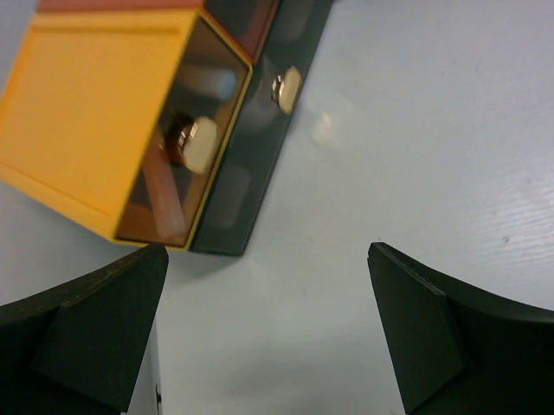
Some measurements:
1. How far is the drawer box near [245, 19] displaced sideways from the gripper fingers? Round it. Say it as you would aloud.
left: two centimetres
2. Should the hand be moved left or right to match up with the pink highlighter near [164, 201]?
left
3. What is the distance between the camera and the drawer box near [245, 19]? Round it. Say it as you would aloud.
twenty-five centimetres
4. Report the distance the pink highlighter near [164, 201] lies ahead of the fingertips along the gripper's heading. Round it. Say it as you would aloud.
eight centimetres
